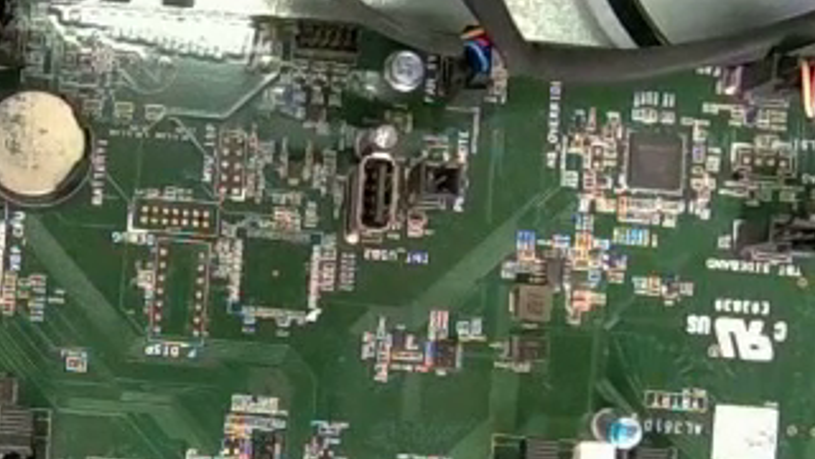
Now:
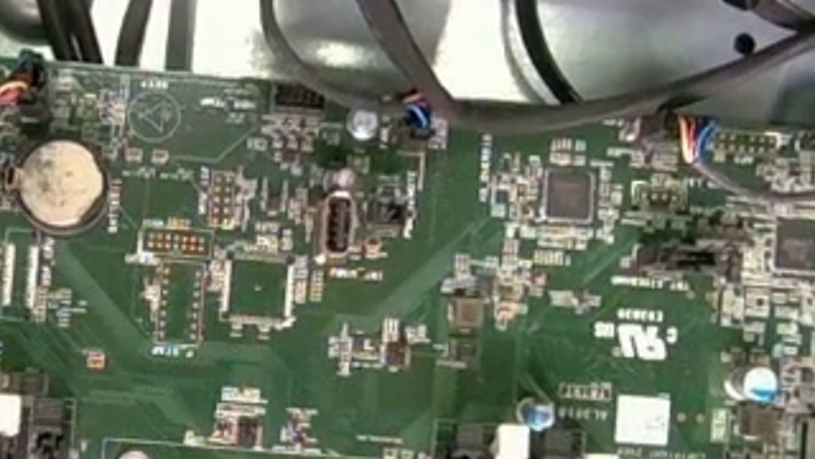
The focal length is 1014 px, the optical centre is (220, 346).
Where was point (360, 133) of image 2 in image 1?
[401, 84]
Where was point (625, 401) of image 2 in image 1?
[723, 412]
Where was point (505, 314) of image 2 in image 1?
[579, 306]
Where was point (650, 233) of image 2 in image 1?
[754, 206]
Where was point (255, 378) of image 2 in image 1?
[273, 384]
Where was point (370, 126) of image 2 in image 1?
[413, 74]
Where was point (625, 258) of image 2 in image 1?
[724, 237]
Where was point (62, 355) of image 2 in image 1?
[35, 356]
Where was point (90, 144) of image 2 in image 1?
[69, 96]
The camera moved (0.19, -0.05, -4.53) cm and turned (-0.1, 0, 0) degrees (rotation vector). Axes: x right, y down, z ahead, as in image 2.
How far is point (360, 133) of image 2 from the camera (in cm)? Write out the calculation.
In image 1: (401, 84)
Lens distortion: small
With the camera's turn undone = (401, 84) rotated by (0.1, 0, 0) degrees = (401, 82)
Parallax in y = 82 - 133 = -51 px
Pixels from centre = 82 - 346 = -264 px
Depth = (focal length * move down - pixels from centre * move ahead) / parallax = (1014 * (-0.05) - (-264) * (-4.53)) / (-51) = (-50.7 - 1195.92) / (-51) = -1246.62 / (-51) = 24.4 cm
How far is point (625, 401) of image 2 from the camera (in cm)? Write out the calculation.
In image 1: (723, 412)
Lens distortion: small
With the camera's turn undone = (723, 412) rotated by (0.1, 0, 0) degrees = (723, 410)
Parallax in x = 723 - 625 = 98 px
Pixels from centre = 723 - 220 = 503 px
Depth = (focal length * move right - pixels from centre * move ahead) / parallax = (1014 * 0.19 - 503 * (-4.53)) / 98 = (192.66 - (-2278.59)) / 98 = 2471.25 / 98 = 25.2 cm
